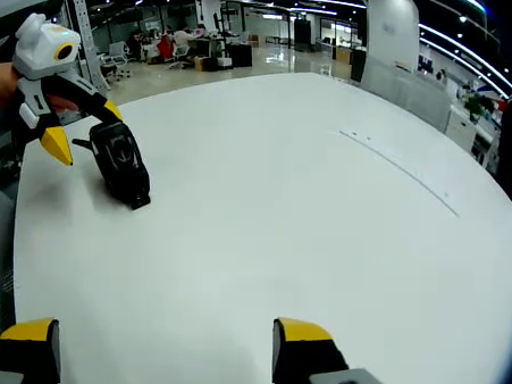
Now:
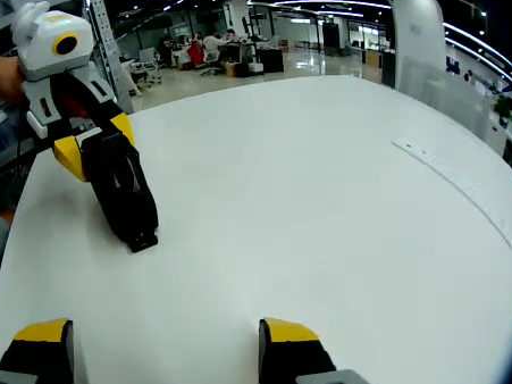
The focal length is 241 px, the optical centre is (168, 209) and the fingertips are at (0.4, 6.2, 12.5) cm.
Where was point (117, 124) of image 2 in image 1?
[117, 115]
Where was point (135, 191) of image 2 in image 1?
[134, 166]
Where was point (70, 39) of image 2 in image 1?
[68, 47]
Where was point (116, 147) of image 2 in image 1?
[119, 132]
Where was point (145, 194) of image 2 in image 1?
[142, 169]
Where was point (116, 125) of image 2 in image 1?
[116, 115]
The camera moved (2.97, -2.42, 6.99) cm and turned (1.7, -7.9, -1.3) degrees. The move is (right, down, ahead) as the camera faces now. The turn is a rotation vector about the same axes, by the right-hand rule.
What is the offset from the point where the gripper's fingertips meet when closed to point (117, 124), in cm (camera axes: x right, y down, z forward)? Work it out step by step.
Same point in image 1: (117, 115)
Lens distortion: small
Corrected for the turn = (117, 115) rotated by (-1.7, 7.9, 1.3) degrees = (153, 124)
Disparity in x = 153 - 117 = 36 px
Pixels from centre = 153 - 168 = -15 px
Depth = (focal length · move right - pixels from centre · move ahead) / disparity = (241 · 2.97 - (-15) · 6.99) / 36 = (715.77 - (-104.85)) / 36 = 820.62 / 36 = 22.8 cm
Right of the camera ≈ -5.1 cm
Down from the camera ≈ -8.5 cm
Offset = (right, down, depth) - fingertips = (-5.1, -8.5, 22.8) - (0.4, 6.2, 12.5) = (-5.5, -14.7, 10.3) cm
Between the fingers? no
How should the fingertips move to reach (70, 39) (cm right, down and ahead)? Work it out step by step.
Same point in image 1: (68, 47)
Lens distortion: too large to triangulate
Depth ≈ 17.3 cm
Right of the camera ≈ -9.3 cm
Down from the camera ≈ -16.2 cm
Offset = (right, down, depth) - fingertips = (-9.3, -16.2, 17.3) - (0.4, 6.2, 12.5) = (-9.7, -22.4, 4.8) cm
Between the fingers? no
